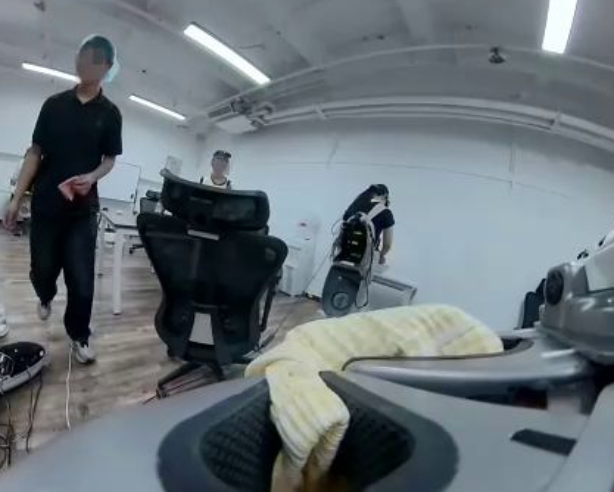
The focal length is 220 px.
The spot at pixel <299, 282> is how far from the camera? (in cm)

The camera is 329.9 cm from the spot at pixel <299, 282>.

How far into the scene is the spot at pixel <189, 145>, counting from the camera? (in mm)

It's about 5121 mm away.

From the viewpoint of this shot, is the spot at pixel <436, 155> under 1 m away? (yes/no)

No

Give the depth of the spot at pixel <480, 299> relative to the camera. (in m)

2.072 m.

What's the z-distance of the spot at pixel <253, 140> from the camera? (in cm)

Estimated at 445.2 cm.

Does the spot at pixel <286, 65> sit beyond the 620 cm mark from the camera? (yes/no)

No

